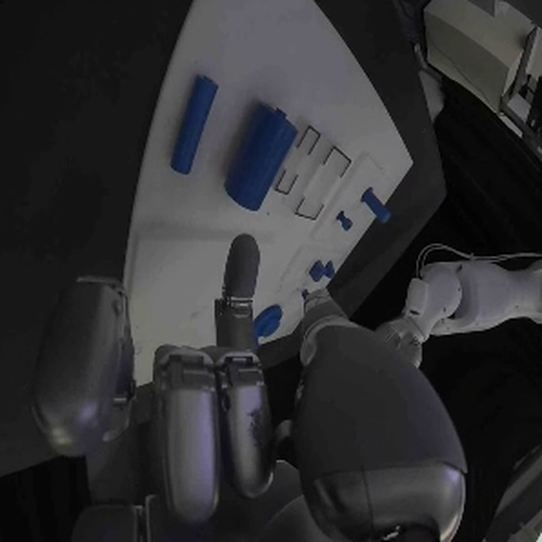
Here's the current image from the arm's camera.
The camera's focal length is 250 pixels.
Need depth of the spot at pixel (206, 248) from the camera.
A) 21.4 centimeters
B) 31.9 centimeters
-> A
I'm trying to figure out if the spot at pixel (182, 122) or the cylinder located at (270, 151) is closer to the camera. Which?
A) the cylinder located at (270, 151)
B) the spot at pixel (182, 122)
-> B
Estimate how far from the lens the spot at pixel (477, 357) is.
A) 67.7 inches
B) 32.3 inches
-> B
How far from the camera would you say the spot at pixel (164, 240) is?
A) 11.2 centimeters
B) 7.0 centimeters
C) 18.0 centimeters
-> C
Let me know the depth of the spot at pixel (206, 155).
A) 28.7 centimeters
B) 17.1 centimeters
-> B
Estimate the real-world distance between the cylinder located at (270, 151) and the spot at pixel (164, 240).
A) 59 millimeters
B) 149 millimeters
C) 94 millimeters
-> C
